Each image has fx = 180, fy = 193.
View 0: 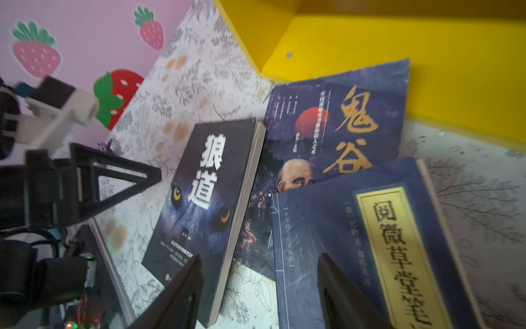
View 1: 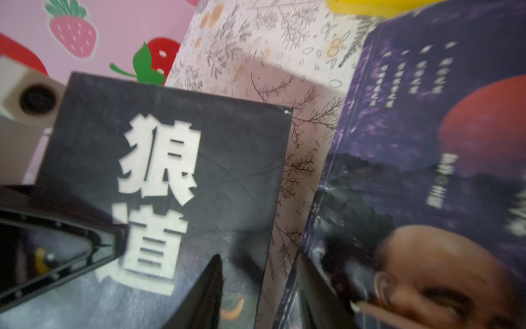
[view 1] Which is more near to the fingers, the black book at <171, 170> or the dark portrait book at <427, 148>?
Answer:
black book
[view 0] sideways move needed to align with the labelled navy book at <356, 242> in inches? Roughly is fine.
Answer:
right: 3
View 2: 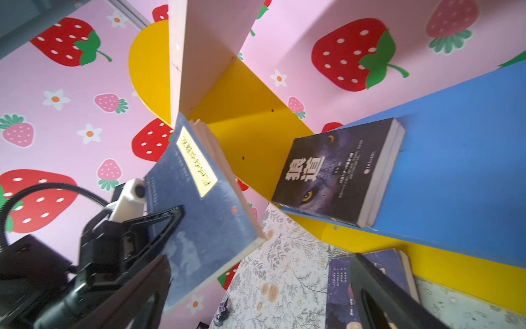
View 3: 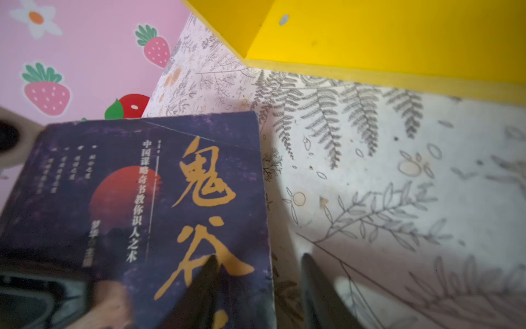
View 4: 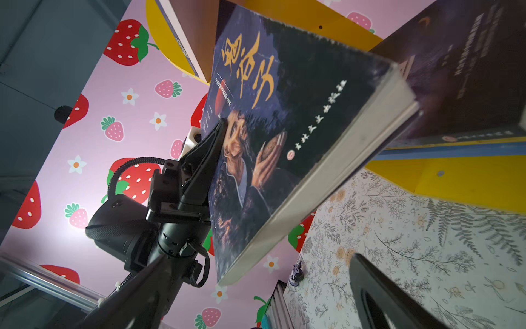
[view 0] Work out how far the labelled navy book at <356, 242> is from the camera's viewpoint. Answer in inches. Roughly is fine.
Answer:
5
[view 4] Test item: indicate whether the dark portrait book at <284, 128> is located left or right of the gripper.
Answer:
right
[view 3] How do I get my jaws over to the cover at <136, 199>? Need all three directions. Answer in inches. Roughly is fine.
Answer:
left: 3; up: 1; forward: 1
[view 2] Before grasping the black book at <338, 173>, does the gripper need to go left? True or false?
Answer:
false
